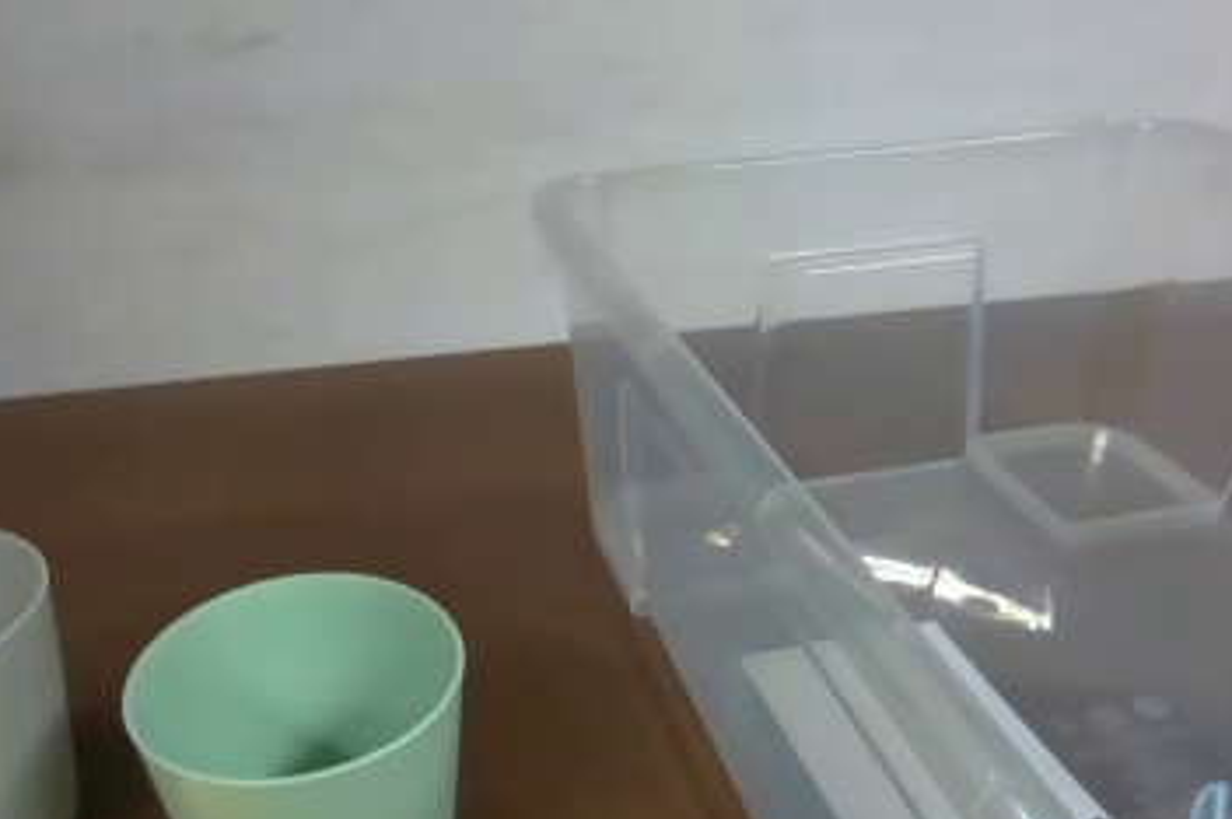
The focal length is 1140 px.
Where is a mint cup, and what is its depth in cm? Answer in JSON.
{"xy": [295, 684], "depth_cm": 30.7}
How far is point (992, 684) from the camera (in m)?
0.373
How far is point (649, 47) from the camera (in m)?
0.573
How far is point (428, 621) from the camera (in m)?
0.286
